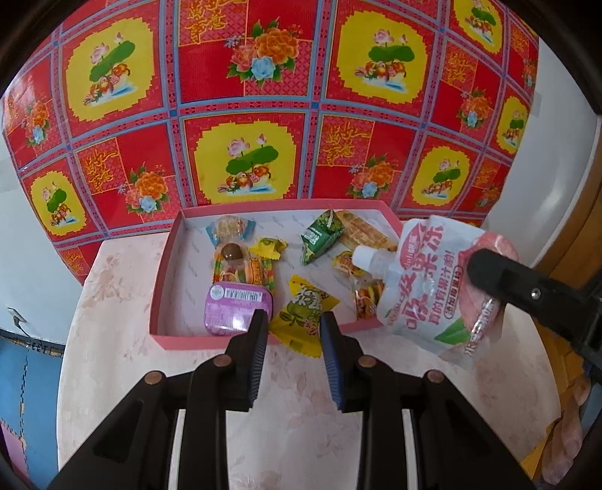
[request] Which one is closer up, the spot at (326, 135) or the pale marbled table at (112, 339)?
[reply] pale marbled table at (112, 339)
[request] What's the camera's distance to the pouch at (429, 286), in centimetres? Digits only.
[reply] 9.9
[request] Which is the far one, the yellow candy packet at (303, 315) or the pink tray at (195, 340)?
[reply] pink tray
